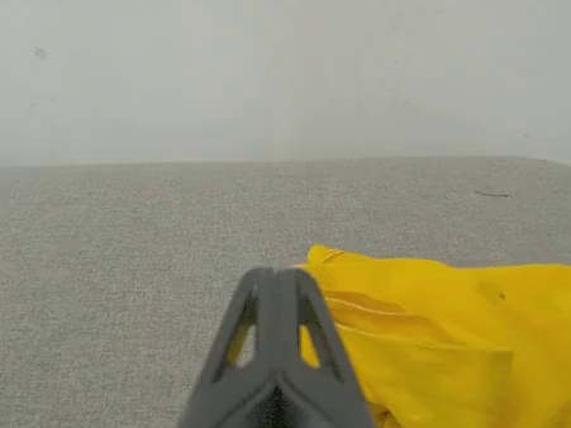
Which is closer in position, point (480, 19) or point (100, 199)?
point (100, 199)

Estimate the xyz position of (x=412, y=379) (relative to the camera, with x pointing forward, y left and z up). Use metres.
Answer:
(0.206, -0.042, -0.054)

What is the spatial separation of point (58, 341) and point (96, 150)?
0.345 metres

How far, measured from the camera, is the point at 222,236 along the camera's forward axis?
0.349 meters

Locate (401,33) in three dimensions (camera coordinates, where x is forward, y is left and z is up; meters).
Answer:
(0.538, -0.101, 0.156)

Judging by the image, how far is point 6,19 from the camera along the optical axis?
51.9 cm

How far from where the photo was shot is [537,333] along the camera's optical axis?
25.0 cm

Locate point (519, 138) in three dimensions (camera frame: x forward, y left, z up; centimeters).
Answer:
(59.6, -22.4, 7.2)

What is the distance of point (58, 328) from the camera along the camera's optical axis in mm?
280

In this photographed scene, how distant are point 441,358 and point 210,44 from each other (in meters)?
0.402

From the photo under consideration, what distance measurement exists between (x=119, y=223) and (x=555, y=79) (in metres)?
0.417

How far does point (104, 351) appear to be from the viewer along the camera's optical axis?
269 millimetres

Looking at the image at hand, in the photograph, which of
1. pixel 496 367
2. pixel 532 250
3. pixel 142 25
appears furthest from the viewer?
pixel 142 25

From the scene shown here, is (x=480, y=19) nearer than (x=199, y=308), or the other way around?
(x=199, y=308)

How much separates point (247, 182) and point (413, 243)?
0.119 meters

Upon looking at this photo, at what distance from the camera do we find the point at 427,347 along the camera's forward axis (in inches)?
8.23

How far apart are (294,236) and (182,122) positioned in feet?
0.869

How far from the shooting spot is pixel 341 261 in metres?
0.279

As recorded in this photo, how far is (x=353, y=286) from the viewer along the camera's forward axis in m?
0.262

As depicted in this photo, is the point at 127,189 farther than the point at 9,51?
No

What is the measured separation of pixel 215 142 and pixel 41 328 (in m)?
0.335

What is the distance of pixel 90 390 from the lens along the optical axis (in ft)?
0.823

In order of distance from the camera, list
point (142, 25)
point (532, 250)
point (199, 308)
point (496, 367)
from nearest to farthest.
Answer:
point (496, 367), point (199, 308), point (532, 250), point (142, 25)
